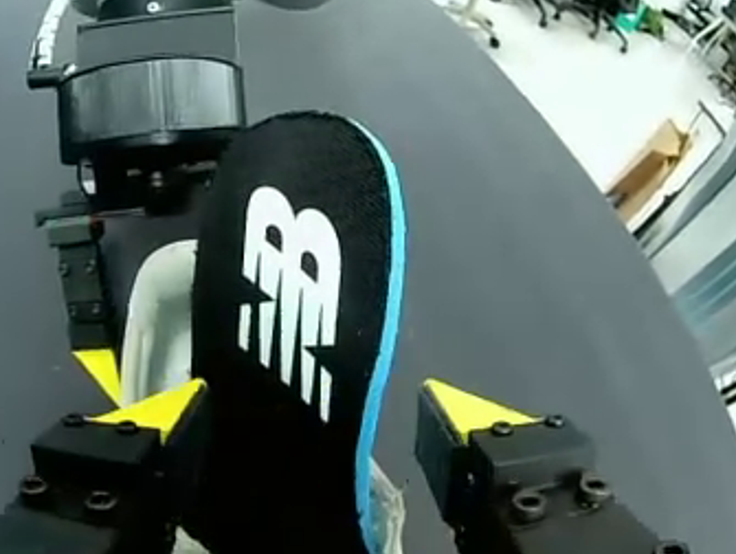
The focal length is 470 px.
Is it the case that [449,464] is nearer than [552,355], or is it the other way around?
[449,464]

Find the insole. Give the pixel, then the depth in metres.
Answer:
[302, 234], 0.110 metres

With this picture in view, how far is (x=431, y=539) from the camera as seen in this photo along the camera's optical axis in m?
0.232

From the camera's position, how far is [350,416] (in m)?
0.102

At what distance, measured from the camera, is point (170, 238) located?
278mm

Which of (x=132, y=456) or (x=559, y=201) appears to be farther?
(x=559, y=201)

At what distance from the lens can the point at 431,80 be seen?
1.515 feet

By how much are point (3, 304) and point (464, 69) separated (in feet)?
1.670

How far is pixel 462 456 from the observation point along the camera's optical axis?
0.089 metres

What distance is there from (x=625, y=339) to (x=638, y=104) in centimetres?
296.2

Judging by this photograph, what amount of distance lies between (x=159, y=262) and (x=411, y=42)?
457 millimetres

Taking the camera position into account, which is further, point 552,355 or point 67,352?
point 552,355

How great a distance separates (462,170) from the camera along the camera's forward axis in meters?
0.396

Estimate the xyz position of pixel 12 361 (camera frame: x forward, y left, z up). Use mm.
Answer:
(204, 197, -57)

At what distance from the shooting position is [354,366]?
0.339ft

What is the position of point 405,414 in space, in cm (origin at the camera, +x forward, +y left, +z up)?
(26.8, -2.3, -8.2)

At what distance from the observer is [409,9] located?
549mm

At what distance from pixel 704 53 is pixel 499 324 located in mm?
6376
